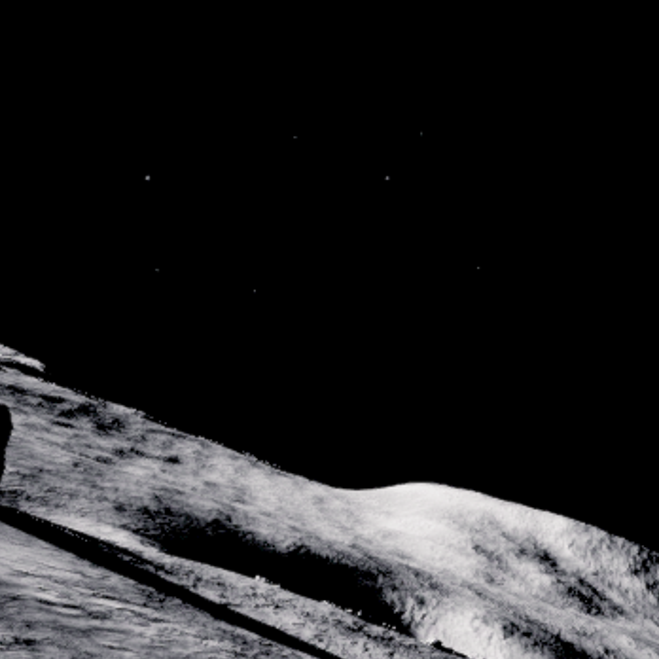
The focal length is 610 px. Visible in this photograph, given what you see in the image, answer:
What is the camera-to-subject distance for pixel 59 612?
1476 cm

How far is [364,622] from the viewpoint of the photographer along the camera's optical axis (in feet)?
175

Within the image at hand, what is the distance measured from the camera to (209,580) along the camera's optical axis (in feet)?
139

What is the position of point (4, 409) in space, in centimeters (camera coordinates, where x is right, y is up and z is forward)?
(-2152, -570, 3979)

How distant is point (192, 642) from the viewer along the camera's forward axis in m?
17.4

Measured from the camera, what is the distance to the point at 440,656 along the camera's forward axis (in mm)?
48501

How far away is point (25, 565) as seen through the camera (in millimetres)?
21209

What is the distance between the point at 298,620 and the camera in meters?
39.5

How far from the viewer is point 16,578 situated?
17.5 metres

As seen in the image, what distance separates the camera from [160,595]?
2872cm
